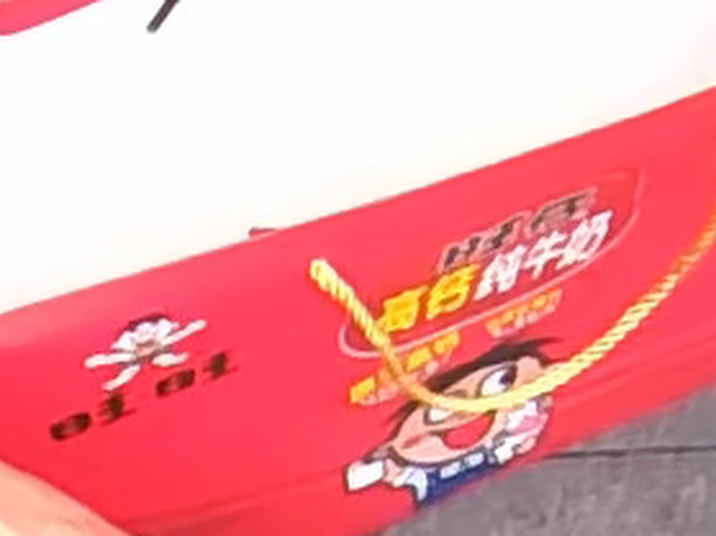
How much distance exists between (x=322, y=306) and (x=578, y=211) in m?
0.089

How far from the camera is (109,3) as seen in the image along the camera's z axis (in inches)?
17.73

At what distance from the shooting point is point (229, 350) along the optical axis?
1.449ft

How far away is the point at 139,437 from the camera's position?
0.465 m

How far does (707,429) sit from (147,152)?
0.296m

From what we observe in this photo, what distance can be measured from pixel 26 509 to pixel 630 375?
327 millimetres

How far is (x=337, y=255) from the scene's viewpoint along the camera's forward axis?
0.417 m

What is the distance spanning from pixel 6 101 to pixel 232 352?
0.105m

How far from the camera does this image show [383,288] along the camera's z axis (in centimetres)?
44.8

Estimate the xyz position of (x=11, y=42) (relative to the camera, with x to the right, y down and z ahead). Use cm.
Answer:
(-10.3, -6.7, 44.6)

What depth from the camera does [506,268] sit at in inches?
19.07

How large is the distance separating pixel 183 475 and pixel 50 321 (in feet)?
0.439

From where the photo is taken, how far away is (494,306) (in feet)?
1.679

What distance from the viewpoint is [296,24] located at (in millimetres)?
484

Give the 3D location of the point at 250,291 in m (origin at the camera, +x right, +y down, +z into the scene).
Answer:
(-0.029, 0.006, 0.411)

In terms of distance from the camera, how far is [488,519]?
2.057 ft

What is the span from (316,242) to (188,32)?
9.9 cm

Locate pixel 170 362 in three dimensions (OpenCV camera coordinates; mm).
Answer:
(-53, 26, 427)
